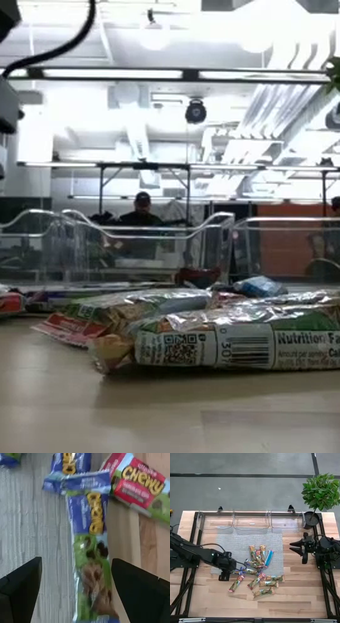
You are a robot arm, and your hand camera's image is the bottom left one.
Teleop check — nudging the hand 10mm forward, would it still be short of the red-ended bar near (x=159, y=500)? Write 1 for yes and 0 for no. 1
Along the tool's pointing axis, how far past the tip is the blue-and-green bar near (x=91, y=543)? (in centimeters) About 1.3cm.
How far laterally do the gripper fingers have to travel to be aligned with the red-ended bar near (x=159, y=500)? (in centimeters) Right by 6.5cm.
